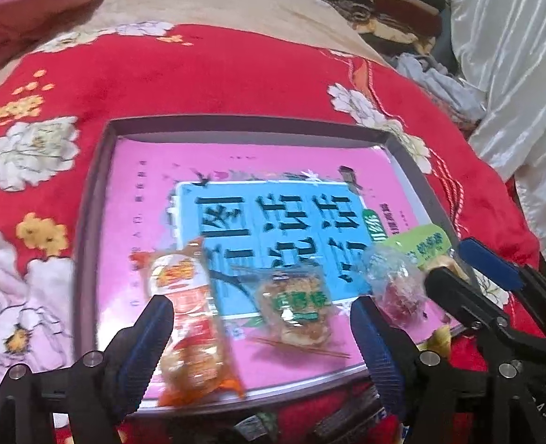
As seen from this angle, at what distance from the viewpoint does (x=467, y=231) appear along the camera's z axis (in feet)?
0.894

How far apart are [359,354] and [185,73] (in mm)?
375

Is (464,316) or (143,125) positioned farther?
(143,125)

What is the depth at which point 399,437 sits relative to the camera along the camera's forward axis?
145mm

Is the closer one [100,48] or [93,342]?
[93,342]

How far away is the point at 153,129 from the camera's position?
235 mm

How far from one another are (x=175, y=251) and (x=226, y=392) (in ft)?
0.286

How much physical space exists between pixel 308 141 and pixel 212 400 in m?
0.248

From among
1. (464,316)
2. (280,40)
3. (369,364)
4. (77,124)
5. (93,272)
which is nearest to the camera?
(369,364)

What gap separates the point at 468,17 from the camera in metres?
1.084

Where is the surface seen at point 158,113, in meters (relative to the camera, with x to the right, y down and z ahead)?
(-0.123, -0.118, 0.281)

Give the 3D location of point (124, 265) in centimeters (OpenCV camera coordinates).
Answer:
(-10.0, 2.9, 17.6)

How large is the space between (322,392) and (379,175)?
8.72 inches

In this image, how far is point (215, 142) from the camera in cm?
26.1

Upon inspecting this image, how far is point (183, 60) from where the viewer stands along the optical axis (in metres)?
0.359

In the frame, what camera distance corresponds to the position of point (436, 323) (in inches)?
8.07

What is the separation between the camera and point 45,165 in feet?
0.610

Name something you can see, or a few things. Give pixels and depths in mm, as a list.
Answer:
- green packet (425, 242): 230 mm
- shallow grey tray (251, 125): 264 mm
- red-brown sweet (397, 291): 179 mm
- green label (298, 310): 161 mm
- orange-red snack packet (190, 324): 145 mm
